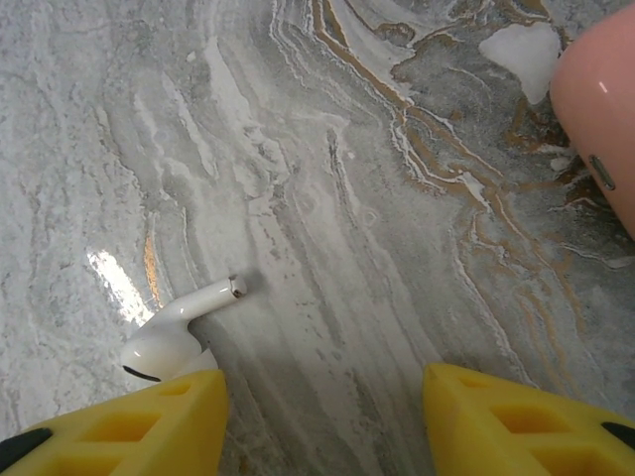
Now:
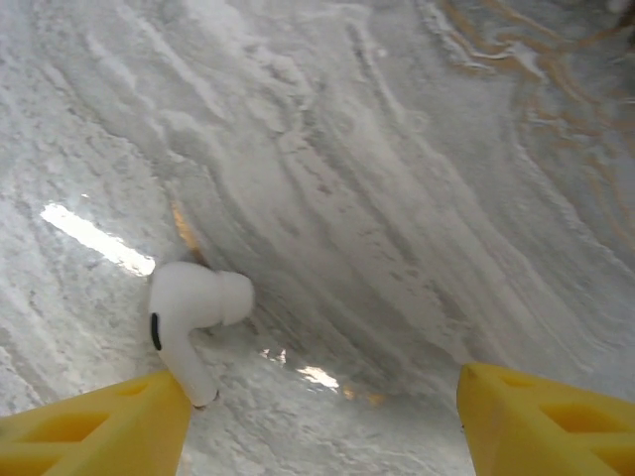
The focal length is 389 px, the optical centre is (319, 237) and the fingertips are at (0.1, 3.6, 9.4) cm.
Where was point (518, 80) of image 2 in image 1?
[464, 204]
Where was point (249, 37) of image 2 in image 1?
[250, 120]
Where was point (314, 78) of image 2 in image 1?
[291, 162]
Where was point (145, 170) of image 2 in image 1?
[137, 199]
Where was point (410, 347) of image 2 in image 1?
[318, 436]
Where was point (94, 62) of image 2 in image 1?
[133, 113]
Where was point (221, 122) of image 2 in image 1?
[208, 177]
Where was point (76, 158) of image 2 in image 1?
[90, 176]
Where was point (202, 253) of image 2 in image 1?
[156, 280]
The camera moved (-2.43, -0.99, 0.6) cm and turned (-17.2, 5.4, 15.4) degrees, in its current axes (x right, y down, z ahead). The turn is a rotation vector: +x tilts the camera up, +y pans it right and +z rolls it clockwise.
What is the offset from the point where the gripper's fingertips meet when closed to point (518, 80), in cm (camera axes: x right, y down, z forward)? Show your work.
Same point in image 1: (464, 204)
Lens distortion: small
With the camera's turn undone = (464, 204) rotated by (17.2, -5.4, -15.4) degrees = (404, 48)
Parallax in x = 404 − 518 = -114 px
Pixels from centre = 404 − 319 = 85 px
Depth = (focal length × move right − pixels from centre × move ahead) ÷ parallax = (389 × (-2.43) − 85 × 0.6) ÷ (-114) = (-945.27 − 51) ÷ (-114) = -996.27 ÷ (-114) = 8.7 cm
Right of the camera = (x − centre x) × depth ÷ focal length = (518 − 319) × 8.7 ÷ 389 = 4.5 cm
Down from the camera = (y − centre y) × depth ÷ focal length = (80 − 237) × 8.7 ÷ 389 = -3.5 cm
Offset = (right, down, depth) − fingertips = (4.5, -3.5, 8.7) − (0.1, 3.6, 9.4) = (4.4, -7.1, -0.7) cm
Between the fingers? no
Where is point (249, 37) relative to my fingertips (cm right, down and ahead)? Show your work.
Same point in image 1: (250, 120)
Lens distortion: small
With the camera's turn undone = (250, 120) rotated by (17.2, -5.4, -15.4) degrees = (147, 5)
Parallax in x = 147 − 249 = -102 px
Pixels from centre = 147 − 319 = -172 px
Depth = (focal length × move right − pixels from centre × move ahead) ÷ parallax = (389 × (-2.43) − (-172) × 0.6) ÷ (-102) = (-945.27 − (-103.2)) ÷ (-102) = -842.07 ÷ (-102) = 8.3 cm
Right of the camera = (x − centre x) × depth ÷ focal length = (249 − 319) × 8.3 ÷ 389 = -1.5 cm
Down from the camera = (y − centre y) × depth ÷ focal length = (37 − 237) × 8.3 ÷ 389 = -4.3 cm
Offset = (right, down, depth) − fingertips = (-1.5, -4.3, 8.3) − (0.1, 3.6, 9.4) = (-1.6, -7.9, -1.1) cm
Between the fingers? no
